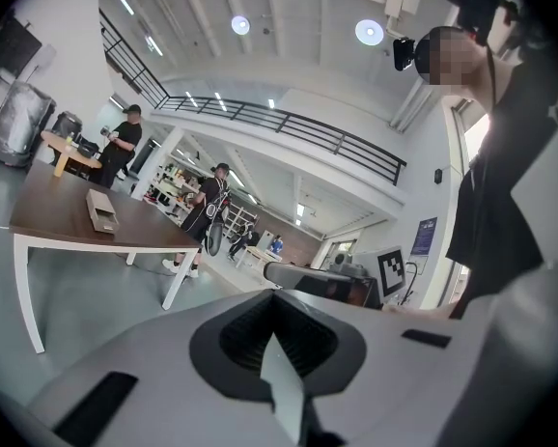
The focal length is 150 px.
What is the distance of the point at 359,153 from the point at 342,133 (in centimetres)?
56.9

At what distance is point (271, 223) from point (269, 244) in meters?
0.97

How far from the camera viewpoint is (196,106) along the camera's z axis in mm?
3153

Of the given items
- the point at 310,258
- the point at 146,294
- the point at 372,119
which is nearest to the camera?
the point at 146,294

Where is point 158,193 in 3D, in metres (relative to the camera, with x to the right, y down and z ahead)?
(-3.320, -0.806, 3.256)

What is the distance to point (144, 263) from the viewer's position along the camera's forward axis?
1.42 meters

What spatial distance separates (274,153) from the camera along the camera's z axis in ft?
8.18

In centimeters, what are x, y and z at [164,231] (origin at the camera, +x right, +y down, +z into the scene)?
(-84.8, 6.6, 90.9)

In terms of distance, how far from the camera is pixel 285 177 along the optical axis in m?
3.75

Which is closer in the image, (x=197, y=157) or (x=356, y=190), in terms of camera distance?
(x=356, y=190)

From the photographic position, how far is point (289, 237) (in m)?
6.70

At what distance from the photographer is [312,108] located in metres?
2.91

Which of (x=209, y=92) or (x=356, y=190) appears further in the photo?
(x=209, y=92)

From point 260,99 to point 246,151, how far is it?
2.58 m

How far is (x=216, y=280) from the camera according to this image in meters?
2.58

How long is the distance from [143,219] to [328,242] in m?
6.58

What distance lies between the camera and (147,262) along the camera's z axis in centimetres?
148.3

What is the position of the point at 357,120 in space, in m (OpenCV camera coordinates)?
(1.905, -2.419, 2.796)

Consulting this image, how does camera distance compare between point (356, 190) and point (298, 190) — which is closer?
point (356, 190)

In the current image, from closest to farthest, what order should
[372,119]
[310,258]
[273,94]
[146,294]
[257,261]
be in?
[146,294] < [372,119] < [273,94] < [257,261] < [310,258]

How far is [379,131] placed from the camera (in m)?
2.71

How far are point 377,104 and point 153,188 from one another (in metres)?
6.14

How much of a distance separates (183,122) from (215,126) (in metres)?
1.19
